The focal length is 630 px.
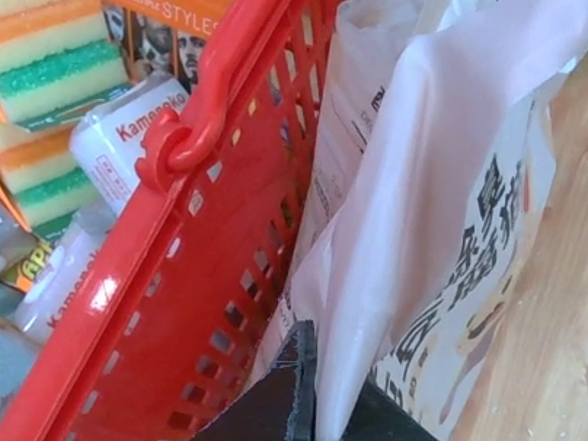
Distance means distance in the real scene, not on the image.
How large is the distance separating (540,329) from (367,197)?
0.313 meters

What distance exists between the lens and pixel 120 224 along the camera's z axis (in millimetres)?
197

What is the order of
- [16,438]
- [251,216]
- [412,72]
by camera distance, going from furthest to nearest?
1. [251,216]
2. [16,438]
3. [412,72]

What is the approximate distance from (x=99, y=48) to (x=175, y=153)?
0.617 feet

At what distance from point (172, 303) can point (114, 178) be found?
0.084 m

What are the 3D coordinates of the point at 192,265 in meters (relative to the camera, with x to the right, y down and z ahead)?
(-0.040, 0.018, 0.253)

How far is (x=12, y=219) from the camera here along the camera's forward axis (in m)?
0.366

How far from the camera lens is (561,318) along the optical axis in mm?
379

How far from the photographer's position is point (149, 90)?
326 mm

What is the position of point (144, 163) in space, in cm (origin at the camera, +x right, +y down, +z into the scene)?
(-4.4, -1.7, 19.0)

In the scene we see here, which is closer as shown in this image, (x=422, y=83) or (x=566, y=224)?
(x=422, y=83)

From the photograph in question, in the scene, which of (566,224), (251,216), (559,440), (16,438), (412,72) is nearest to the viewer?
(412,72)

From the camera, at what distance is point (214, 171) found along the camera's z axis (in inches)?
9.39

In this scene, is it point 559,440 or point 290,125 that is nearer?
point 290,125

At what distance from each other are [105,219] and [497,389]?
0.247 meters

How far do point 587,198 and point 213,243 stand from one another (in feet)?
0.876

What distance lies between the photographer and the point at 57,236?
0.372 metres

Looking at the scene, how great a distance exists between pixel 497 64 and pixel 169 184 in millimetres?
114

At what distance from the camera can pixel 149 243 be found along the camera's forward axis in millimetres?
194

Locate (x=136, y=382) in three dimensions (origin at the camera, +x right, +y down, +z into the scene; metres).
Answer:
(-0.062, 0.064, 0.247)

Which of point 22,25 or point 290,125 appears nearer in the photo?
point 290,125

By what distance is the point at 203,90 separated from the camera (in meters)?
0.199

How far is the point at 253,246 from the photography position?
312 millimetres
